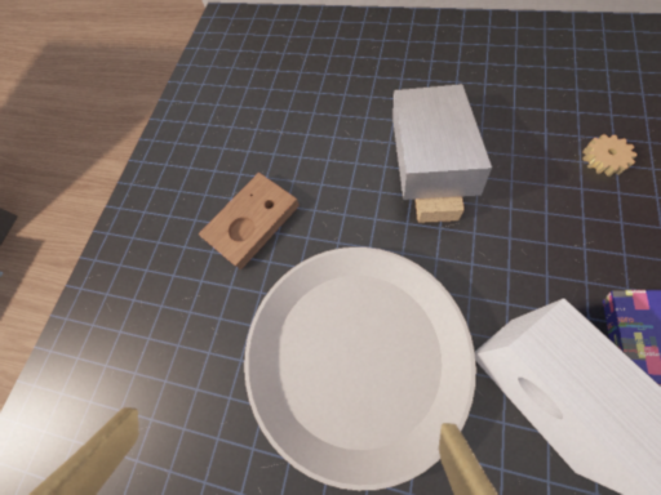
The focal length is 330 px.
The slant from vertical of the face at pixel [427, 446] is 49°.
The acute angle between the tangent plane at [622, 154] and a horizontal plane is 1°.
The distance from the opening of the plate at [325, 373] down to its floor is 2.1 centimeters.
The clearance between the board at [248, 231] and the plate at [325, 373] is 6.1 centimeters.
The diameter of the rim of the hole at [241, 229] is 3.6 centimeters.
